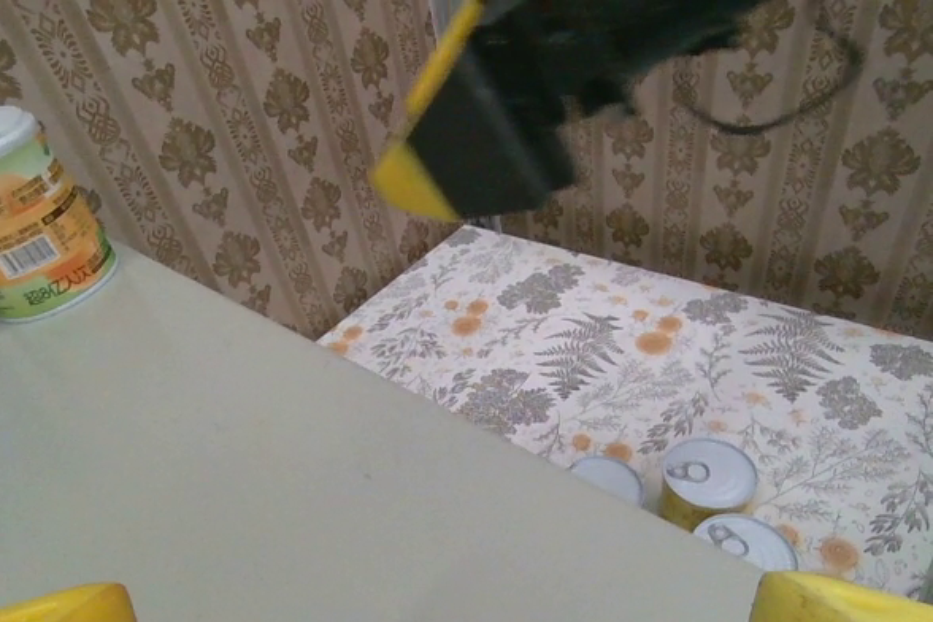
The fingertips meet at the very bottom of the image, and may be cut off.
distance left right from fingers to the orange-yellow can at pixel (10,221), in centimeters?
20.8 centimeters to the left
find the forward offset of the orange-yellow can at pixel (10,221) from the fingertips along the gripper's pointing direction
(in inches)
9.2 inches
